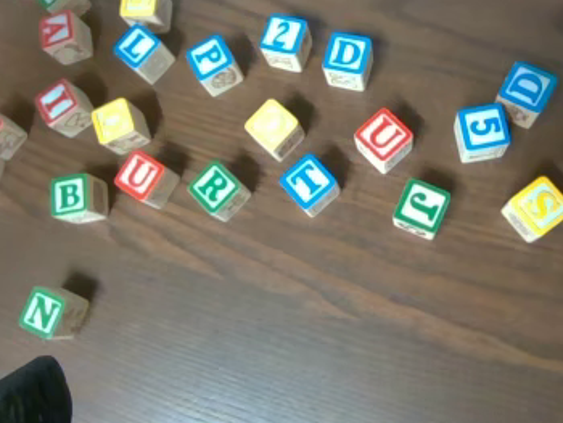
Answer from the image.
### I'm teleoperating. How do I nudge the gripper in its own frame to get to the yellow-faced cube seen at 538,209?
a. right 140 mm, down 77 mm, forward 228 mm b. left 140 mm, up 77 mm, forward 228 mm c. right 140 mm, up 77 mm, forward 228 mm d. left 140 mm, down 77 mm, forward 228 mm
a. right 140 mm, down 77 mm, forward 228 mm

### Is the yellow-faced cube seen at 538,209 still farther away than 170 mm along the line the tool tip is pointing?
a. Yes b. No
a. Yes

